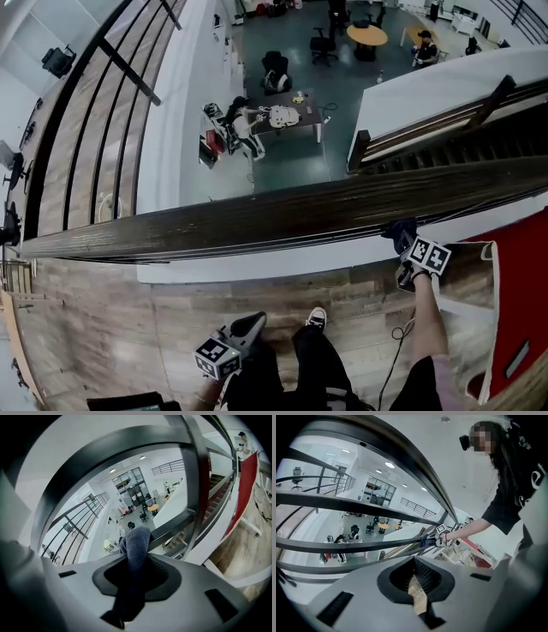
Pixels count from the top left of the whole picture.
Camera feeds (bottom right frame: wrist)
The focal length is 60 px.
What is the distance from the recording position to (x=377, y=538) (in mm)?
4936

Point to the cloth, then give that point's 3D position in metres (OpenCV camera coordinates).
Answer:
[425,540], at (0.110, 0.148, 0.543)

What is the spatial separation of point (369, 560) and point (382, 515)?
4143mm

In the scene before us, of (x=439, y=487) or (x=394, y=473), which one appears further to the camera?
(x=394, y=473)

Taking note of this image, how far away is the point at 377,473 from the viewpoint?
5030mm

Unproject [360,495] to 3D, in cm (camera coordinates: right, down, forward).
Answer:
(-560.0, -310.4, 540.4)

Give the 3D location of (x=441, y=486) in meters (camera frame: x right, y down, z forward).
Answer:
(0.155, -0.211, 0.310)

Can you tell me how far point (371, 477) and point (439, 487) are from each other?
8.393 metres

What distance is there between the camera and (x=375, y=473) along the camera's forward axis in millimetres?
4981

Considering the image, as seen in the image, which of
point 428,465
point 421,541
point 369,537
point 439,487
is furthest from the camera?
point 369,537

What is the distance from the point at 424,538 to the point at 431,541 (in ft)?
0.247

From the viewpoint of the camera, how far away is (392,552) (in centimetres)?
317.2

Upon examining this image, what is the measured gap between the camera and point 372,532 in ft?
16.960

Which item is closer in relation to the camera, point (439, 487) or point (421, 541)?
point (439, 487)

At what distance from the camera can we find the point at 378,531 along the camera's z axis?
582.5 centimetres

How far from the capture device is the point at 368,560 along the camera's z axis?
2907 mm

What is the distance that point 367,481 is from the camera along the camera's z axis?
514.3 centimetres

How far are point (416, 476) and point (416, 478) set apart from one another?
17mm
